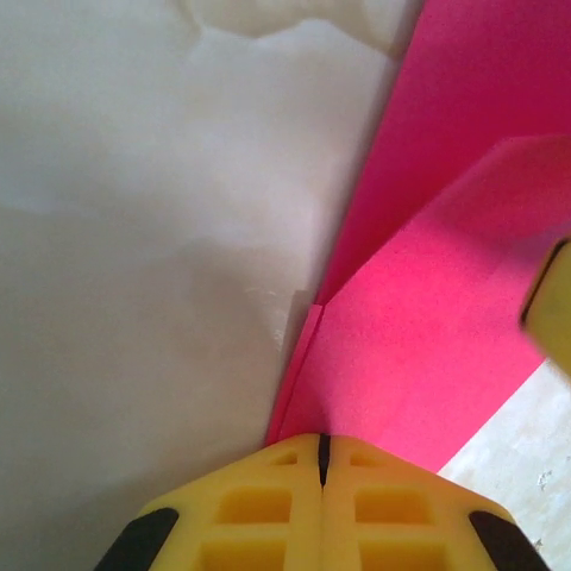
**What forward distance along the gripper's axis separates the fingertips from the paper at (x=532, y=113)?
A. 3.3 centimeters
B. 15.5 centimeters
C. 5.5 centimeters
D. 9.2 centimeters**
A.

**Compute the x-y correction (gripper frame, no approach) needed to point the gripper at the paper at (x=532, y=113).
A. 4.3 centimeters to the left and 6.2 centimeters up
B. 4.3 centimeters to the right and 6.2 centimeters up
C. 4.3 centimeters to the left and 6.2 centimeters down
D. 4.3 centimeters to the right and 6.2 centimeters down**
B.

